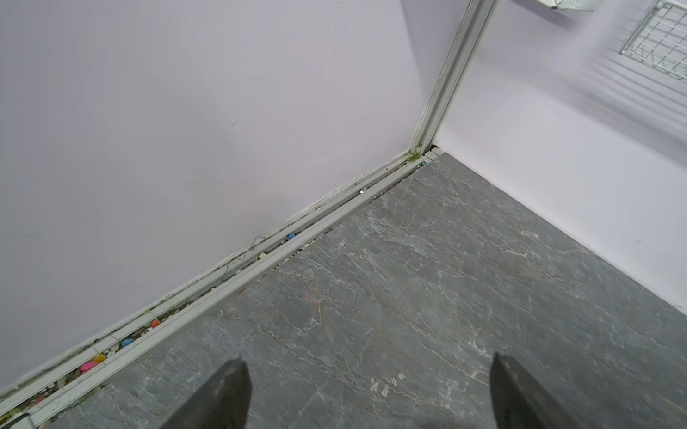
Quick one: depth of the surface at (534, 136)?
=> 52.4 cm
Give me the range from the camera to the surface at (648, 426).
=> 31.8 cm
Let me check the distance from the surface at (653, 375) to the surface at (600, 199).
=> 25.2 cm
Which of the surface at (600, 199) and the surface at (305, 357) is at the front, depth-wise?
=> the surface at (305, 357)
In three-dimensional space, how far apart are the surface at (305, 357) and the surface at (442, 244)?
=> 23.9 cm
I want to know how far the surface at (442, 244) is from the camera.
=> 43.5 cm
